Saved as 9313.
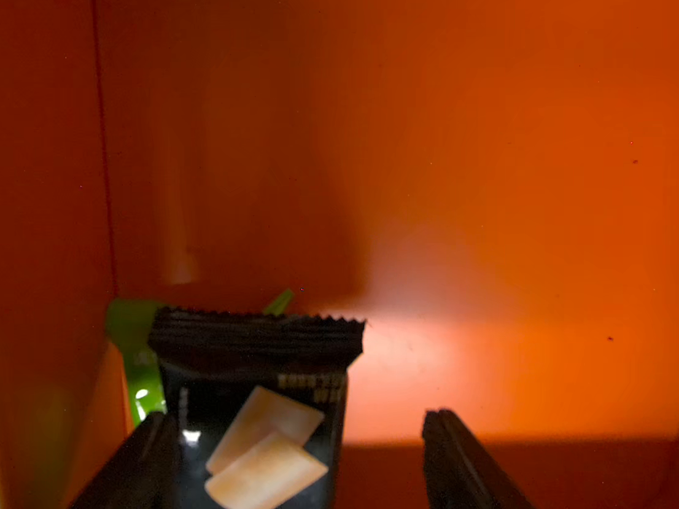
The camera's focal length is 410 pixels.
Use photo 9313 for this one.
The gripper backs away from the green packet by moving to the right.
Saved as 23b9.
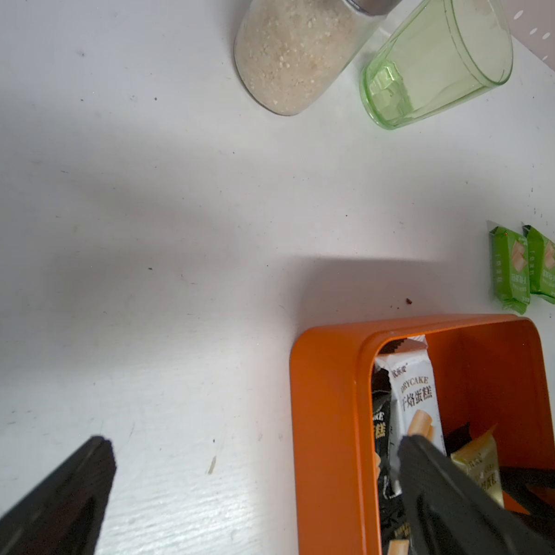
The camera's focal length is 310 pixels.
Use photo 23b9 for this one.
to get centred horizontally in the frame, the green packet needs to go left.
